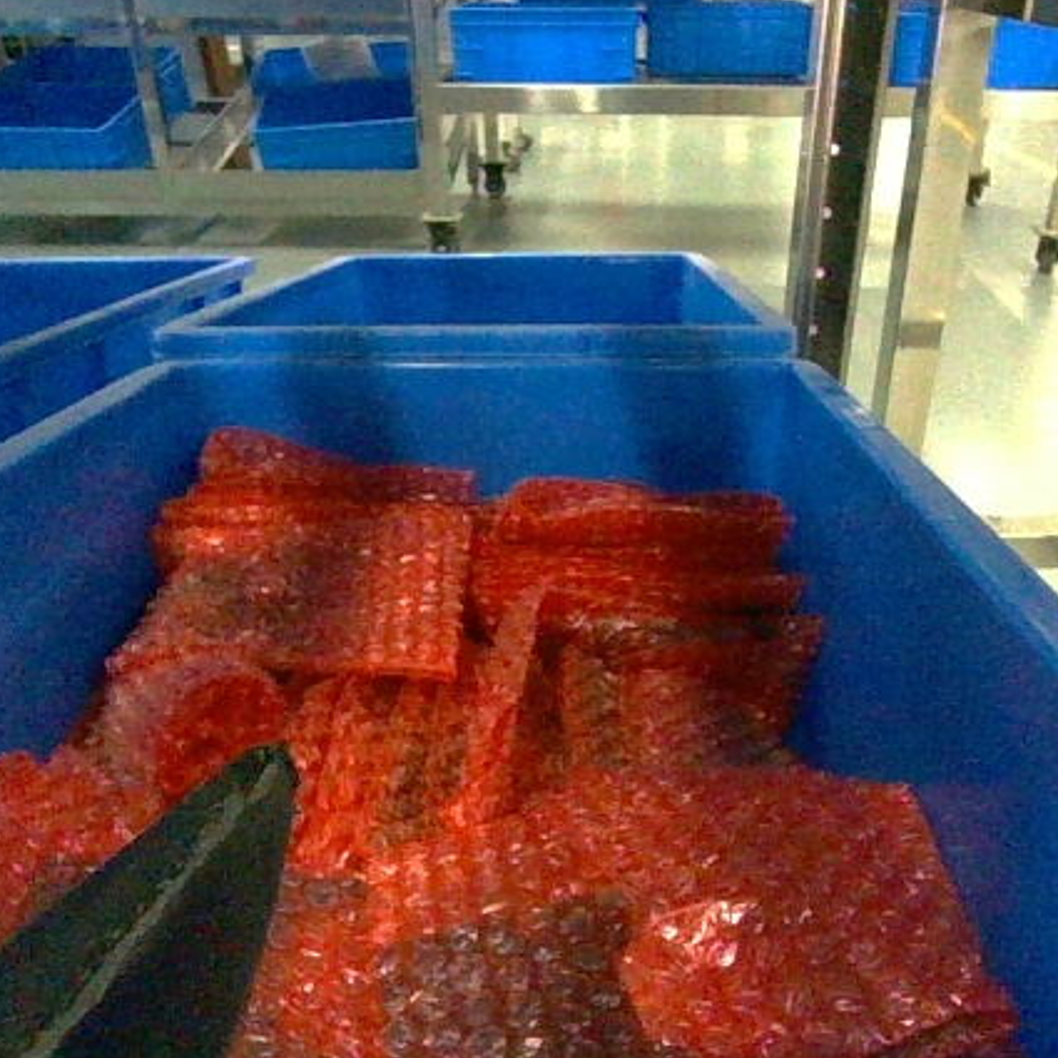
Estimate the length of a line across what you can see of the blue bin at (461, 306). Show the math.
Actual size ≈ 35.5 cm
Endpoints: (210, 306), (767, 306)
Apparent size = 767 − 210 = 557 px
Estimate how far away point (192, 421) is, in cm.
52.4
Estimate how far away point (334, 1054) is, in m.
0.224
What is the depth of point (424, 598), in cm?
41.0
